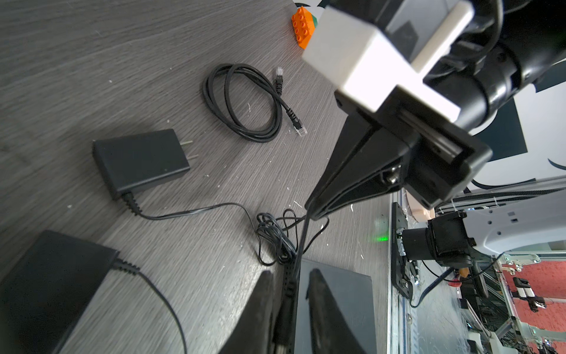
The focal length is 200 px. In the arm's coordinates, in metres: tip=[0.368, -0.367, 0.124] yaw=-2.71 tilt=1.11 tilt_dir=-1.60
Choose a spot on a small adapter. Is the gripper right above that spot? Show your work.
Small adapter: at (140, 161)
Going straight down, the gripper lands at: (201, 282)
Offset right in the picture ≈ -0.067 m
Offset up in the picture ≈ 0.070 m
Picture right, in the arm's axes = (cos(yaw), sin(yaw)) = (cos(-2.71), sin(-2.71)) = (-0.908, -0.418)
Picture up, in the arm's axes = (-sin(yaw), cos(yaw)) = (0.418, -0.908)
Move = offset right × picture right + offset up × picture up = -0.067 × (-0.908, -0.418) + 0.070 × (0.418, -0.908) = (0.090, -0.036) m
New position = tip + move = (0.368, -0.367) + (0.090, -0.036) = (0.458, -0.403) m
Length of the move = √(0.090² + (-0.036)²) = 0.097 m
Lined up (within 0.02 m)? 0.097 ≥ 0.02, so no
